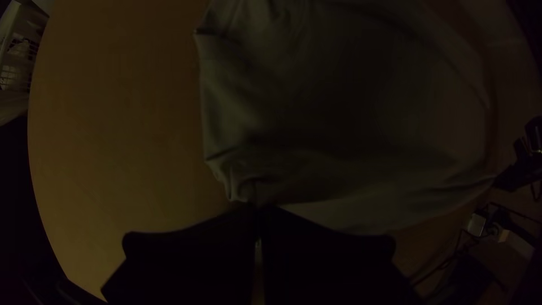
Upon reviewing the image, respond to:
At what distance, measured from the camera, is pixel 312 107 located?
0.471 ft

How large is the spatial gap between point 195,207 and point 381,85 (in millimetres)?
215

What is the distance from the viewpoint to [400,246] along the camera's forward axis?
175mm

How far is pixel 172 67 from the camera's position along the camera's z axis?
0.144m

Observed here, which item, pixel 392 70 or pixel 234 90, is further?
pixel 392 70

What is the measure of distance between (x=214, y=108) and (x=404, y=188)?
0.666 ft

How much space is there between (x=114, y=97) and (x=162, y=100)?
5.5 cm

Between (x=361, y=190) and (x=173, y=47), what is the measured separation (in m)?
0.212

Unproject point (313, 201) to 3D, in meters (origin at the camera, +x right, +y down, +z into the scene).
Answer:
(0.045, 0.040, 0.156)

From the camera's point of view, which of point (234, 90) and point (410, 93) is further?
point (410, 93)

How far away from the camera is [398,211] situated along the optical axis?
0.167 metres

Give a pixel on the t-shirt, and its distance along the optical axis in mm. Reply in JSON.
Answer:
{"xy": [338, 101], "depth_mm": 145}

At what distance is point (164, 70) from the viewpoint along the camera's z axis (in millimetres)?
143

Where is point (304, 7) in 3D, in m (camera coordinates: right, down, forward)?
(0.043, -0.139, 0.142)

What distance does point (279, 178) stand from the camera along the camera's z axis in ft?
0.478

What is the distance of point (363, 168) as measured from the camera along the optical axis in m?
0.156

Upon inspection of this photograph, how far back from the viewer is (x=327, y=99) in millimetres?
144
